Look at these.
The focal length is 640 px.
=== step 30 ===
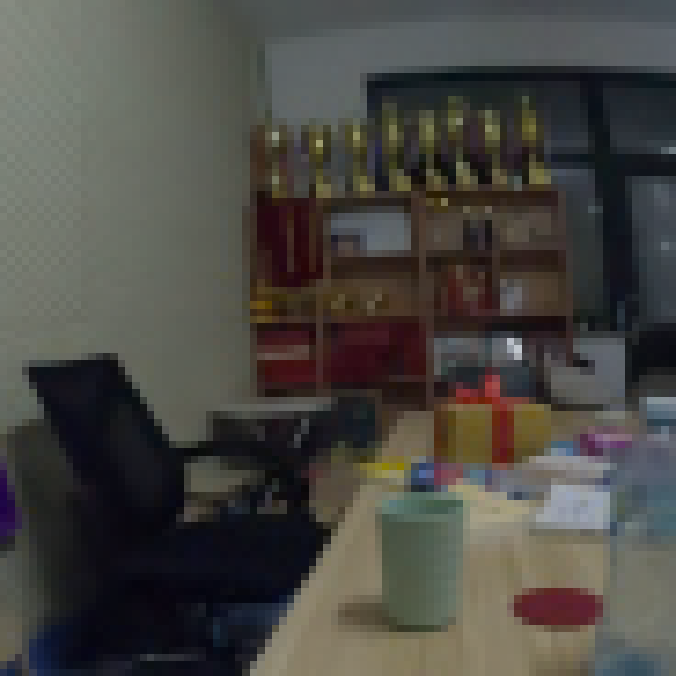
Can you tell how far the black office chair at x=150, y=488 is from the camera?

Roughly 183 centimeters.

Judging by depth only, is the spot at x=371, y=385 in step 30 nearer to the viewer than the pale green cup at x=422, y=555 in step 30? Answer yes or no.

no

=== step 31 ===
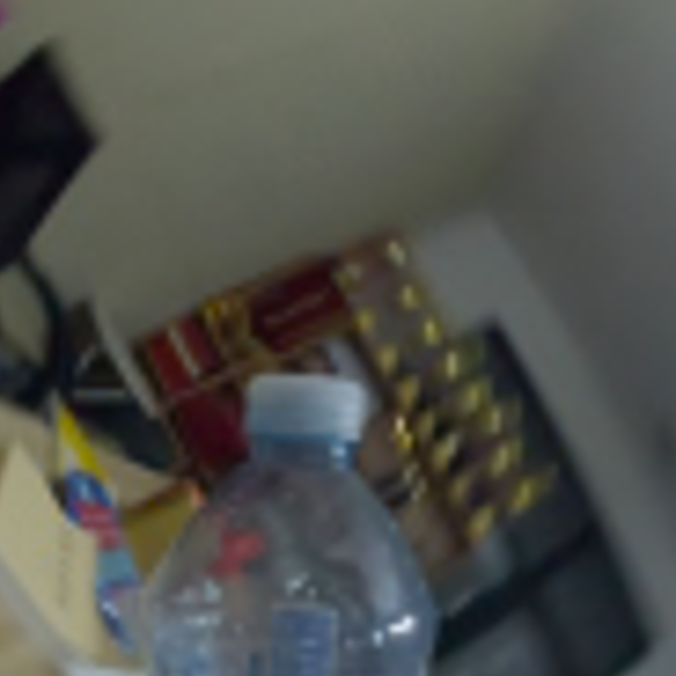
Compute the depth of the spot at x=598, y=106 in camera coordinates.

Around 273 centimeters.

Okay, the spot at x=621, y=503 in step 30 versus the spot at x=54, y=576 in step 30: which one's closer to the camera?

The closer one is the spot at x=621, y=503 in step 30.

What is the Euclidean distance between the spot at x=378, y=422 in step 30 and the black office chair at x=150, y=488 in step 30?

I'd say 187 centimeters.

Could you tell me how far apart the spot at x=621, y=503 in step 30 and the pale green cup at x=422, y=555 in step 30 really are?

Just about 18 centimeters.

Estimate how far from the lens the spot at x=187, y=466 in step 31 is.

Somewhere near 308 centimeters.

